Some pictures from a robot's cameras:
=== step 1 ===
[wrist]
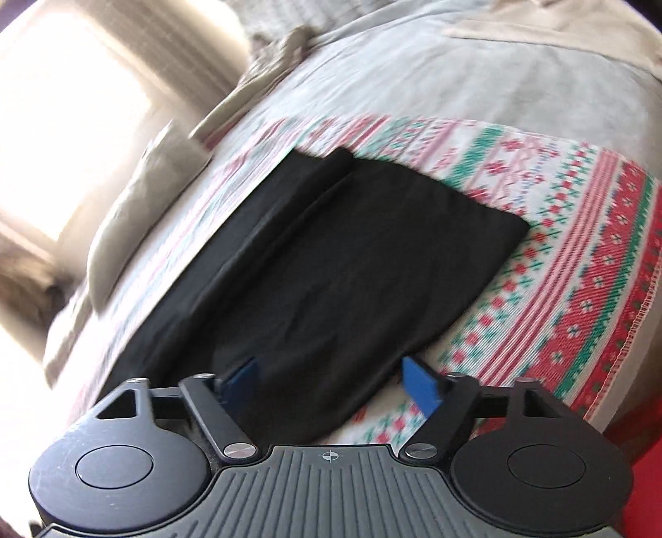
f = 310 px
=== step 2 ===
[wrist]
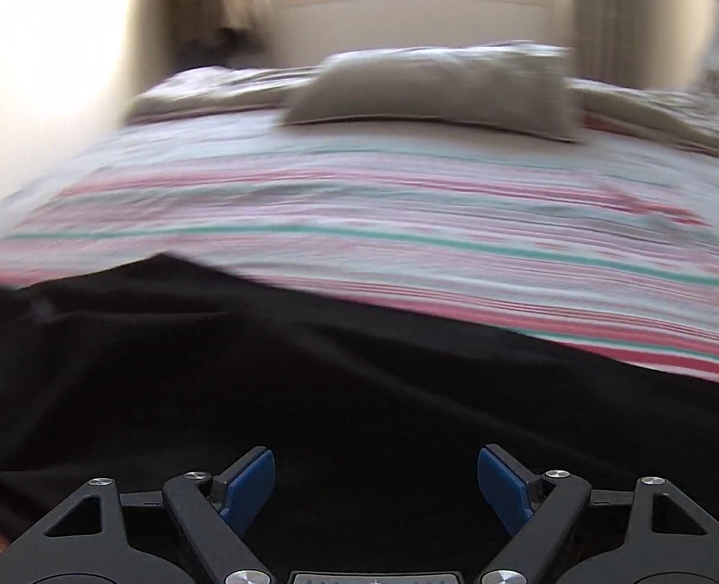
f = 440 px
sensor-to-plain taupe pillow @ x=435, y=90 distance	82.8 cm
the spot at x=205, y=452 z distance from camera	23.2 cm
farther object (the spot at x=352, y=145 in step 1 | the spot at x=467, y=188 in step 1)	The spot at x=352, y=145 in step 1
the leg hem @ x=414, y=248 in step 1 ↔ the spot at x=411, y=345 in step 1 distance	6.4 cm
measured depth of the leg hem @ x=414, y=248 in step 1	18.9 cm
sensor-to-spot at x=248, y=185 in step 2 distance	60.2 cm
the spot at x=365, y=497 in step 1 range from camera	4.4 cm
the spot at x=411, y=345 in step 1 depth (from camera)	15.6 cm
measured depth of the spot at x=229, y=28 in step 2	199.8 cm
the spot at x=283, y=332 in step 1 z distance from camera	21.8 cm
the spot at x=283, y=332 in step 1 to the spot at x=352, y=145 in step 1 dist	22.5 cm
